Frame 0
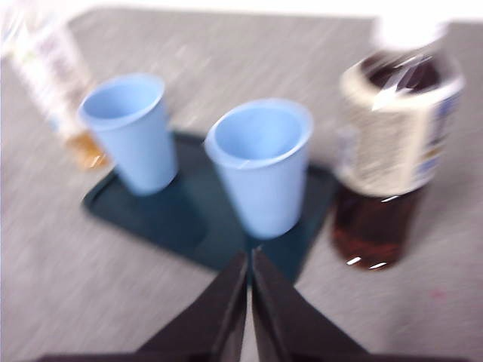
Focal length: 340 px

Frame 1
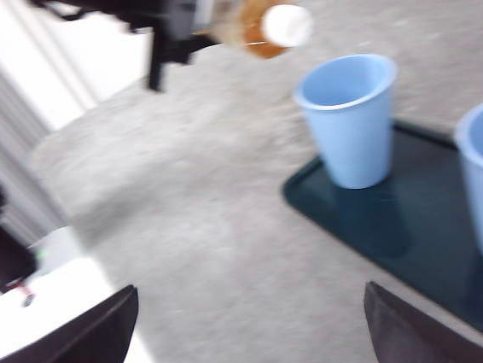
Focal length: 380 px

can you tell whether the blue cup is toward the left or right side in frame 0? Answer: left
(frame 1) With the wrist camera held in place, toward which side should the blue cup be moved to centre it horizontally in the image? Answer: left
